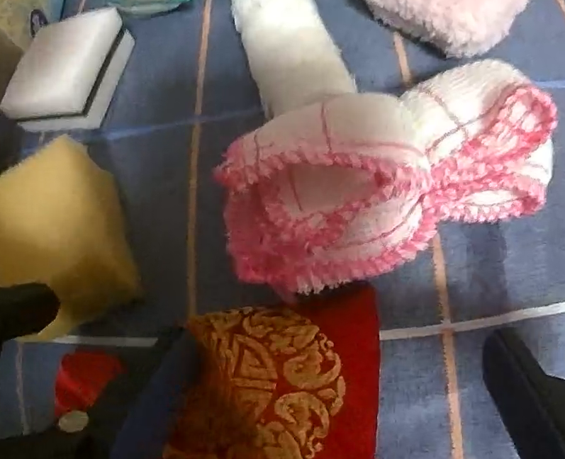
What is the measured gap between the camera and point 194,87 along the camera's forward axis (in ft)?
0.623

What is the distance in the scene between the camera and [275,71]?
153mm

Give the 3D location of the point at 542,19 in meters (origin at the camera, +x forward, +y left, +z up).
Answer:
(0.161, -0.120, 0.100)

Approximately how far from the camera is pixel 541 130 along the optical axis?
0.105m

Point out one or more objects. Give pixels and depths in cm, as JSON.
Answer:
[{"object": "pink-edged white cloth", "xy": [376, 182], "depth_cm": 11.2}, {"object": "white sponge", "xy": [71, 76], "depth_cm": 17.4}, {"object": "white roll", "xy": [291, 40], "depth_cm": 15.2}]

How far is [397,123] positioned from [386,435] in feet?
0.328

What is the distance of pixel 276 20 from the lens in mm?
156

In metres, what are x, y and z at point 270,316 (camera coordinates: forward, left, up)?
(0.130, 0.004, -0.026)

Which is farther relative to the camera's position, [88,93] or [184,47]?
[184,47]

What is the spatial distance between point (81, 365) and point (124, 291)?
33 millimetres

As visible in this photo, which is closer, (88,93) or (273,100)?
(273,100)

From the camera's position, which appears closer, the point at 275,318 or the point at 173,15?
the point at 275,318

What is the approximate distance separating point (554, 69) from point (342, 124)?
113 mm

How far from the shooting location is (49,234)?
0.139 m

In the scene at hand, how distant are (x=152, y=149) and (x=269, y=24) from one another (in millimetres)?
74

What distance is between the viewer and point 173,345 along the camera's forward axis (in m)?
0.105

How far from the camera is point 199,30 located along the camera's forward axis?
0.201 meters

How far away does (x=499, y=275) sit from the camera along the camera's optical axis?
136 mm
